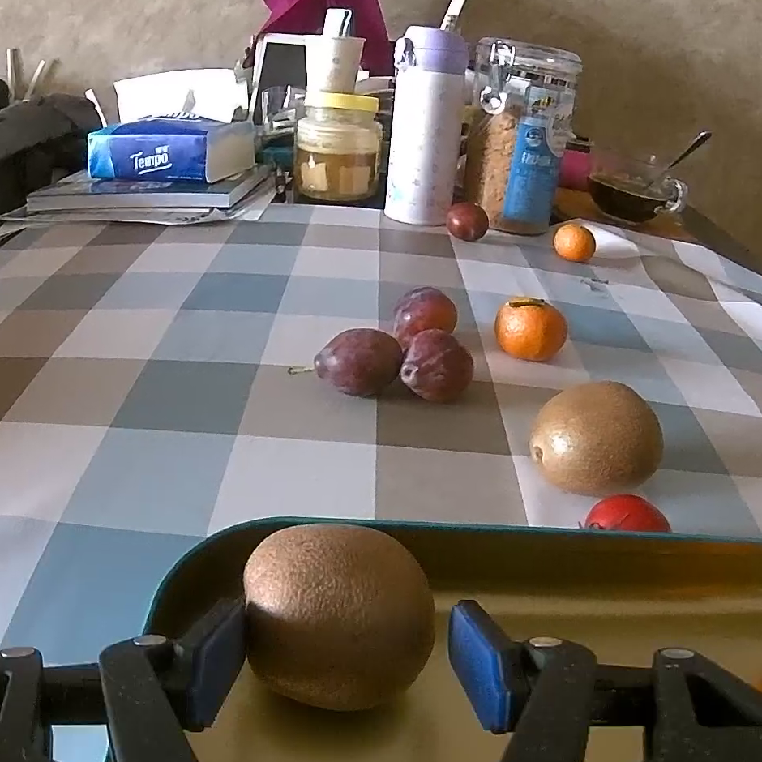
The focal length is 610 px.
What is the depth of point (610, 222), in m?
0.575
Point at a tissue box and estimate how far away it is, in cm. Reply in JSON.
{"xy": [169, 146], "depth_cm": 53.3}
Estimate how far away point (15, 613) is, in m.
0.190
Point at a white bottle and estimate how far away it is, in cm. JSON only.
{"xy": [425, 105], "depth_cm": 46.4}
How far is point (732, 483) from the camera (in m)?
0.274
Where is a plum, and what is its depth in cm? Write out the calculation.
Location: (438, 366)
Opposite edges: (410, 341), (461, 393)
Apparent size = sqrt((461 - 410)^2 + (393 - 341)^2) = 73 px
Actual size ≈ 3.6 cm
Distance = focal length * actual size / apparent size = 610 * 3.6 / 73 = 30.1 cm
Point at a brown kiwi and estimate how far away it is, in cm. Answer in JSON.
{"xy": [340, 600], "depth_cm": 15.4}
